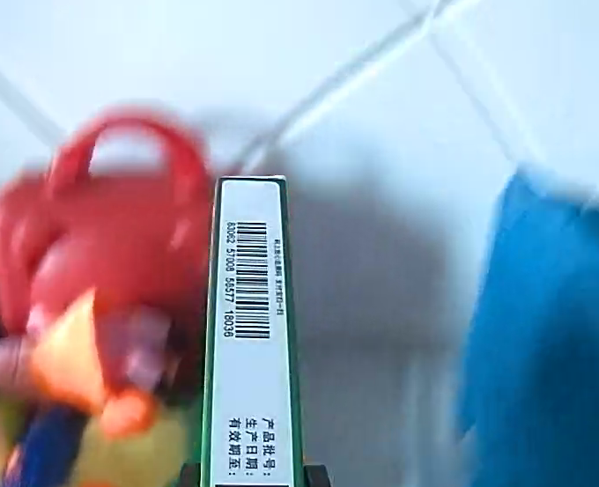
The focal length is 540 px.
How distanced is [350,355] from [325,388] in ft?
0.27

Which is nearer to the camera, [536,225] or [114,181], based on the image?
[536,225]

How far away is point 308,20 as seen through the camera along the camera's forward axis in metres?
0.57

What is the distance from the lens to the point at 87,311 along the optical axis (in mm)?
416

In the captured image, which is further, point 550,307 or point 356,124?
point 356,124

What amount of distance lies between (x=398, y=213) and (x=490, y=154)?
0.14 metres

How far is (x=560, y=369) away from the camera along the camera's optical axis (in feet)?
0.88

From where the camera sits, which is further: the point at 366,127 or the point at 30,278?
the point at 366,127

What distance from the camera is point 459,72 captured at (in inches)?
23.87

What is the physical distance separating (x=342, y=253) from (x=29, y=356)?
387 millimetres

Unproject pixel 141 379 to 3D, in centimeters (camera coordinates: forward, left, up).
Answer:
(42.1, 12.9, -10.9)

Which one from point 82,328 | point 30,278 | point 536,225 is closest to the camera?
point 536,225

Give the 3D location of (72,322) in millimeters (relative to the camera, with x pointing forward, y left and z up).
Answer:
(420, 188, -62)

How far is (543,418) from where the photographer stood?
27.4cm

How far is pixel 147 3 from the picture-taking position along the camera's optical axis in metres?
0.55

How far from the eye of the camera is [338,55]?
59.3 cm

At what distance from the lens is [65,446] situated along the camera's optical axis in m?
0.37

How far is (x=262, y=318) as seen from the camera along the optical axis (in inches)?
4.75

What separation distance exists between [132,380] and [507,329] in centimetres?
29.6

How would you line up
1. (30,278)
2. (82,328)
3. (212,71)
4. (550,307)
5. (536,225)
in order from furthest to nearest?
(212,71) → (30,278) → (82,328) → (536,225) → (550,307)

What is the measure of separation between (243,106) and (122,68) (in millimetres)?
145

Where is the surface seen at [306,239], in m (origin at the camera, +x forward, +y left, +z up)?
(0.665, -0.009, 0.005)

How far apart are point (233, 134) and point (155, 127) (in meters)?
0.12
